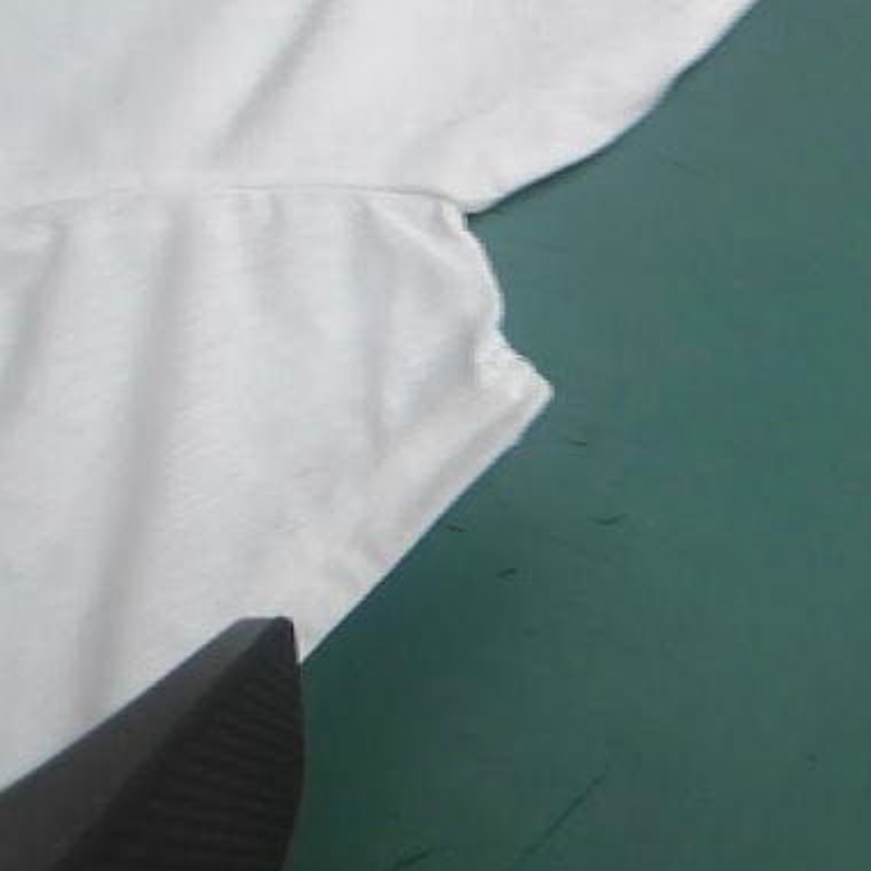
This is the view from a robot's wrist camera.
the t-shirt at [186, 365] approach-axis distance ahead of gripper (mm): 175
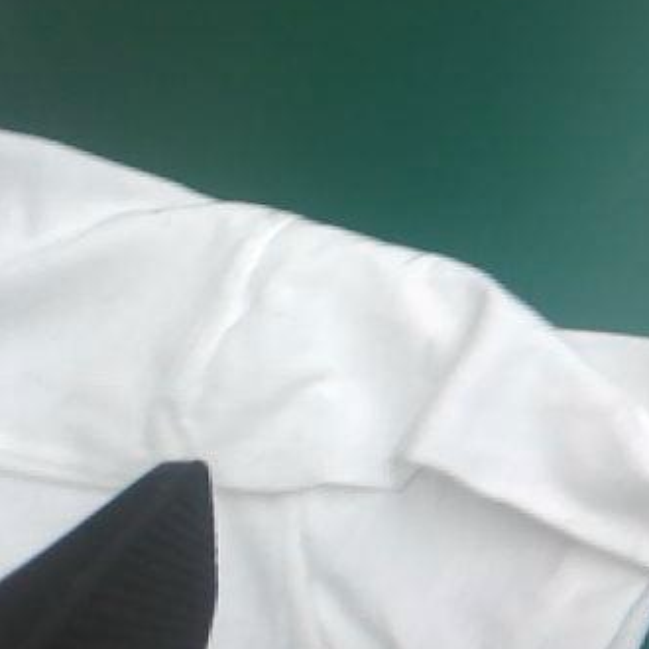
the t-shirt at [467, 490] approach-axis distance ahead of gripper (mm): 125
